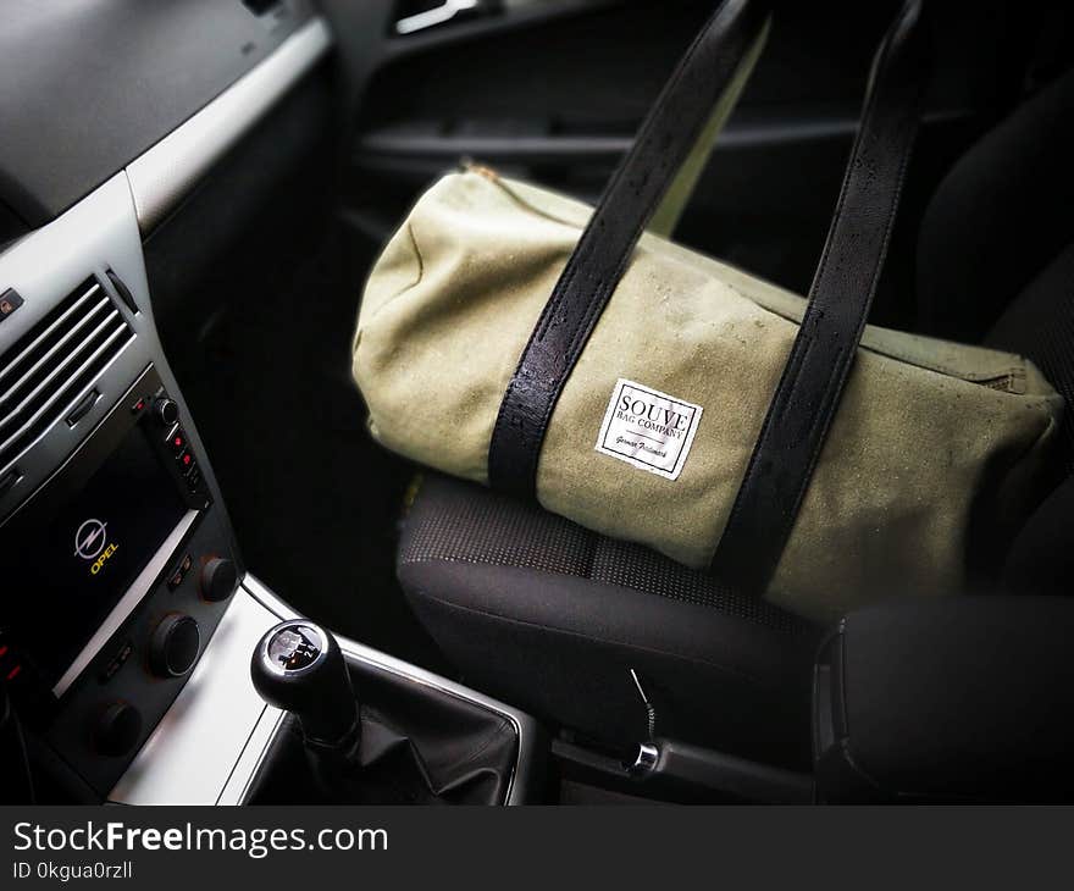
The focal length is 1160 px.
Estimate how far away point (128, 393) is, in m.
0.75
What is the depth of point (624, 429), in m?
0.78
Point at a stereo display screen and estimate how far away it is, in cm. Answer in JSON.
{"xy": [92, 553], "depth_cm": 73.6}
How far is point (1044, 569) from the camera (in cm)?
71.4
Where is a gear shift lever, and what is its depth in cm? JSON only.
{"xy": [309, 685], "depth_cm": 71.6}
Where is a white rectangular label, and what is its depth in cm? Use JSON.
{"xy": [648, 429], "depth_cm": 77.6}
